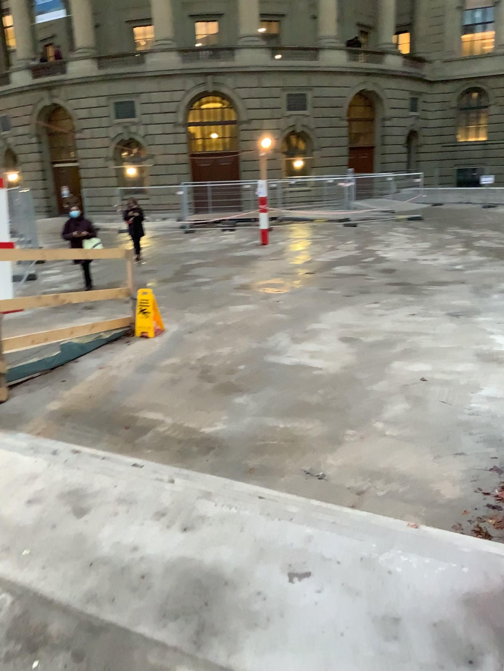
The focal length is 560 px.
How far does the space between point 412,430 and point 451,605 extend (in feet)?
9.69

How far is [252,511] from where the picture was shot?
91.0 inches

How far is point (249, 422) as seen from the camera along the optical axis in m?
4.89

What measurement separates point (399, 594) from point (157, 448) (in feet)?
9.81

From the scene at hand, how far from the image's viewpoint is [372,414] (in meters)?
4.91

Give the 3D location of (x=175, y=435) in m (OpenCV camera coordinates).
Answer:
(-0.64, 0.91, 4.72)

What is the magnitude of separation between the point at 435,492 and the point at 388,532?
1648mm

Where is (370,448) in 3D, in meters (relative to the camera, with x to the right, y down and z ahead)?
(0.93, 0.94, 4.35)

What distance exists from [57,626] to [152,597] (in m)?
0.29

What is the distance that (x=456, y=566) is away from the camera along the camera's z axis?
189cm

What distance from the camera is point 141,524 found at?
222 cm

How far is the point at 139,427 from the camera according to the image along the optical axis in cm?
487

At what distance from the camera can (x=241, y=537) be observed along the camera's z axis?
81.8 inches

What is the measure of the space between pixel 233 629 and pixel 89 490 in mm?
1054

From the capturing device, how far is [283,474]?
4062 mm

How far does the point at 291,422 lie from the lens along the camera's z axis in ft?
15.9

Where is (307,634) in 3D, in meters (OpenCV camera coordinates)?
(0.17, 0.90, 1.64)
